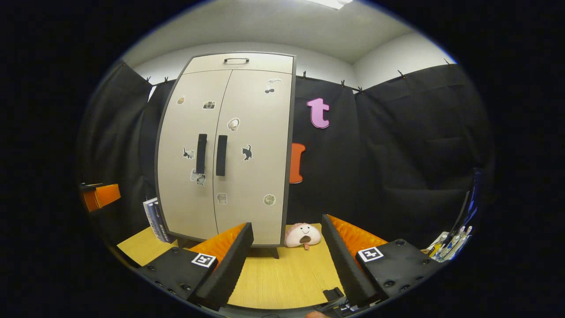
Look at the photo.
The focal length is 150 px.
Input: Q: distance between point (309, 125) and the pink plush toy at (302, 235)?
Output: 88.3 cm.
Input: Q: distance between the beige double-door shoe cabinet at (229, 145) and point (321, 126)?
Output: 81.7 cm.
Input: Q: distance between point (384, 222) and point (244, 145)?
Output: 114.1 cm.
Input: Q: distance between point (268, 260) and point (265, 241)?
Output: 19.5 cm.
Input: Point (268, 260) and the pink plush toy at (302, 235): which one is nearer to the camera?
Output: Point (268, 260).
